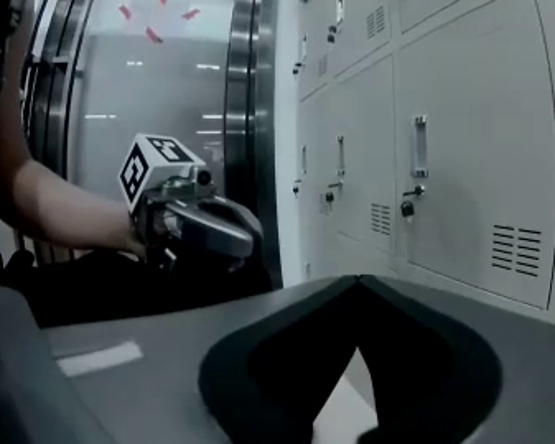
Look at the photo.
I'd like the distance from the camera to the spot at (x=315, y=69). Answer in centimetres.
73.1
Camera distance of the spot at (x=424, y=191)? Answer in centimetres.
37.9
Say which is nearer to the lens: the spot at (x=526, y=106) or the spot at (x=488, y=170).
spot at (x=526, y=106)
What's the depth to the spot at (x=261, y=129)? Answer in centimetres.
94.1
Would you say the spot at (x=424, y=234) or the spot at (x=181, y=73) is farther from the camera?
spot at (x=181, y=73)
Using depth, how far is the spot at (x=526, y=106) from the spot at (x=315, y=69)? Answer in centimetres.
69.4
